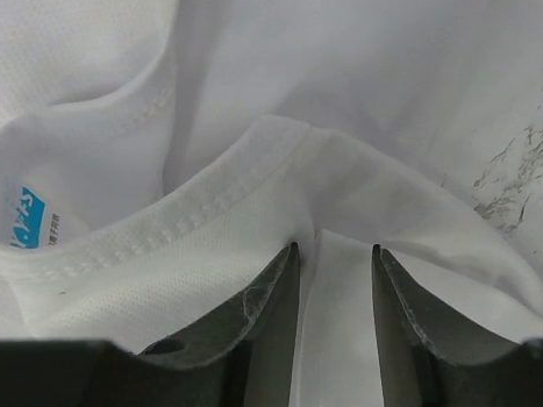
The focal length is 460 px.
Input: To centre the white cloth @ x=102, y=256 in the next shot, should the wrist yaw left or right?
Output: Left
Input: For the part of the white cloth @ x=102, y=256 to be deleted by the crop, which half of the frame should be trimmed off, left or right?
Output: Left
